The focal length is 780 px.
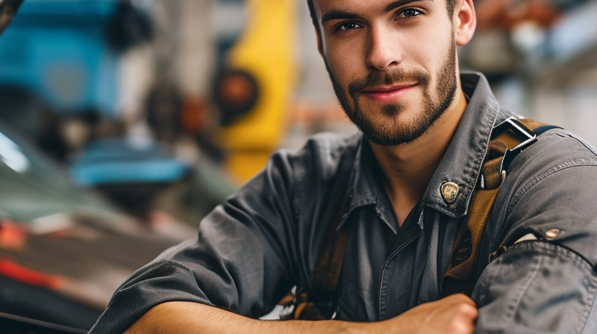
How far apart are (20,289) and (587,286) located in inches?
73.5

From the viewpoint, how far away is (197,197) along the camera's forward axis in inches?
163

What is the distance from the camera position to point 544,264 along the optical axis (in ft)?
3.50

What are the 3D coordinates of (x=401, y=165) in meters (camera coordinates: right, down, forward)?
(0.20, 0.00, 1.47)

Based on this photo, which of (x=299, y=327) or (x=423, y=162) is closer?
(x=299, y=327)

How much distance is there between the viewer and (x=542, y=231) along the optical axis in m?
1.10

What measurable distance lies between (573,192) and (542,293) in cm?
20

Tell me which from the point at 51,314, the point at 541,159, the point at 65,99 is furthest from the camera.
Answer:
the point at 65,99

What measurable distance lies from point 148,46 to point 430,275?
5.46 meters

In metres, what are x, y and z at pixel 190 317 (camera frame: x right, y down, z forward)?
(-0.17, 0.24, 1.26)

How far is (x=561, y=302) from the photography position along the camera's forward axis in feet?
3.40

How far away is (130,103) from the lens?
6315 mm

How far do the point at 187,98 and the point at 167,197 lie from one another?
2115 mm

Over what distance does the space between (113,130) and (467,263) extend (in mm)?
4460

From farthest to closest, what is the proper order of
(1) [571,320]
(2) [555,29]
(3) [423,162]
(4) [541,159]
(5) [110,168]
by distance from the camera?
1. (2) [555,29]
2. (5) [110,168]
3. (3) [423,162]
4. (4) [541,159]
5. (1) [571,320]

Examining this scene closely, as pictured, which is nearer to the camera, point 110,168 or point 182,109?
point 110,168

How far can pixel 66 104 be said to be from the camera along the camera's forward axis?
5.40 m

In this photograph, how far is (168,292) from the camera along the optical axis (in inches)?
51.9

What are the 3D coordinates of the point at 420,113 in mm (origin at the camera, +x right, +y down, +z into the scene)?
(216, -95, 1363)

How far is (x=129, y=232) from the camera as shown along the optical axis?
10.4ft

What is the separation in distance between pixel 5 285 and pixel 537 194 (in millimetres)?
1803

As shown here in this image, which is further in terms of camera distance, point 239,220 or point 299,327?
point 239,220

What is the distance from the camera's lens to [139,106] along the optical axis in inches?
252
